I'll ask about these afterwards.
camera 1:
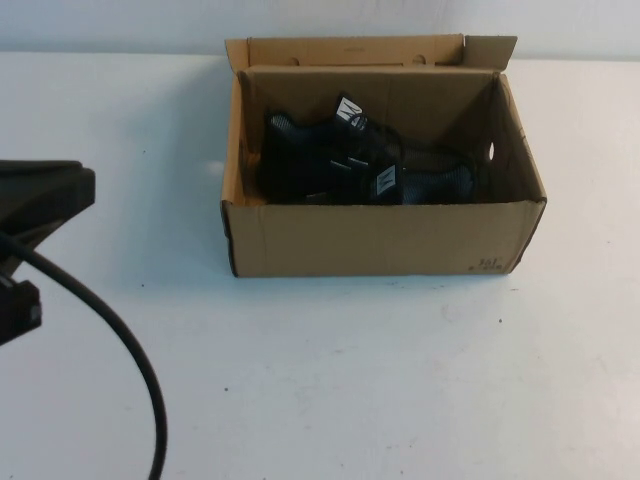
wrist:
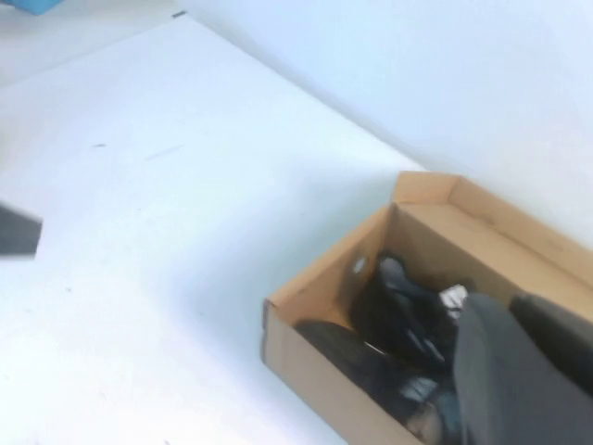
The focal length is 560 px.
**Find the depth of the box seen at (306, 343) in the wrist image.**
536 millimetres.

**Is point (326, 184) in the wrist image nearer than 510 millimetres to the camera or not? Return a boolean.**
False

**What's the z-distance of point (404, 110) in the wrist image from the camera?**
876 millimetres.

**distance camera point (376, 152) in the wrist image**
922 millimetres.

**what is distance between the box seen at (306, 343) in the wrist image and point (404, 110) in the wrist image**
480 millimetres.

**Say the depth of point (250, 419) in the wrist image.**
610 millimetres.

